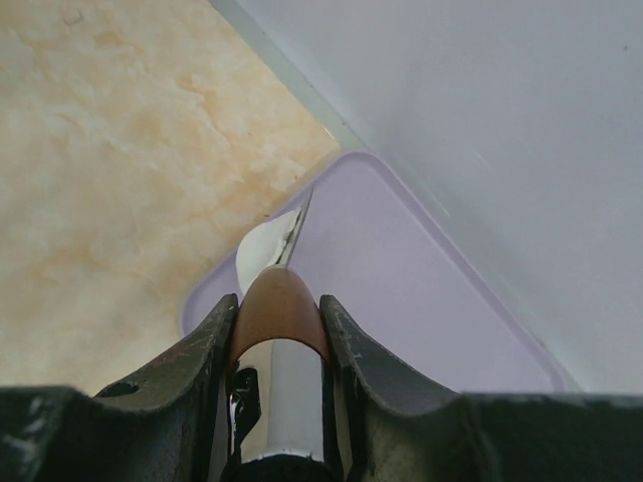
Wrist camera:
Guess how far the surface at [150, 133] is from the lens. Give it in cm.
30.8 cm.
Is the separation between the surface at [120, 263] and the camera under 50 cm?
Yes.
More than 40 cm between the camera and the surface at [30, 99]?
No.
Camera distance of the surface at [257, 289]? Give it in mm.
139 mm.
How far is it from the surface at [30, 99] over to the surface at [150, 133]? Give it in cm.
7.9 cm.
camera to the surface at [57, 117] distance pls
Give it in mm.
284 mm.
